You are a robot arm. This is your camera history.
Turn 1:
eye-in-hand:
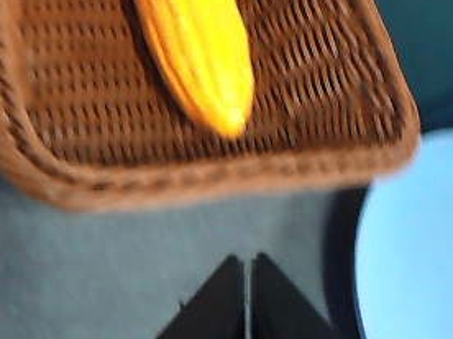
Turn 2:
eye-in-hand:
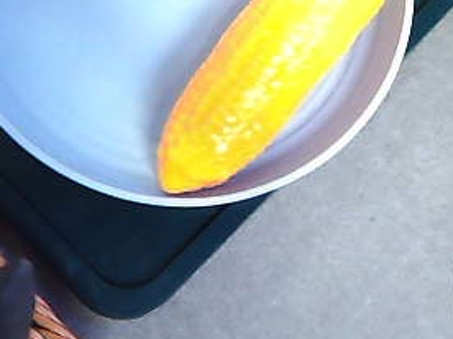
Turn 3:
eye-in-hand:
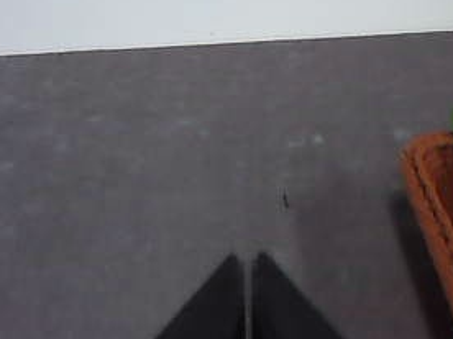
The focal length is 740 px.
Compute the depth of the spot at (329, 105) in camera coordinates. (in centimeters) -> 63.2 centimeters
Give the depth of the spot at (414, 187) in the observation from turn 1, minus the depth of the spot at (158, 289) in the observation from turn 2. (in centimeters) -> 8.9 centimeters
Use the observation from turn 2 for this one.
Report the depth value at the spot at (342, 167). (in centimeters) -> 33.8 centimeters
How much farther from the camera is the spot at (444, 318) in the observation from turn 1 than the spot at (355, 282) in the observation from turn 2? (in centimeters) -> 5.5 centimeters
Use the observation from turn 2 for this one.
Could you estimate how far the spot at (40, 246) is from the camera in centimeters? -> 31.7 centimeters
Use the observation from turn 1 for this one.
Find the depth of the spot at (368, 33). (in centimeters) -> 36.3 centimeters
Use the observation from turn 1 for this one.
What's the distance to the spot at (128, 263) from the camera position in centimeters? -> 32.7 centimeters
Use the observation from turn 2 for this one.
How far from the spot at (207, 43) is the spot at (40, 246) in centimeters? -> 11.5 centimeters
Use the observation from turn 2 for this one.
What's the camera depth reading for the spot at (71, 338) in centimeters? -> 26.2 centimeters
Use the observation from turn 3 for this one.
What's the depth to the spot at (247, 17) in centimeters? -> 74.3 centimeters
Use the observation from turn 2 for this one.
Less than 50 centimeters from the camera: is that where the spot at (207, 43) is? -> Yep
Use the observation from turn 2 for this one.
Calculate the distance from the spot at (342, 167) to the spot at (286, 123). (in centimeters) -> 4.2 centimeters
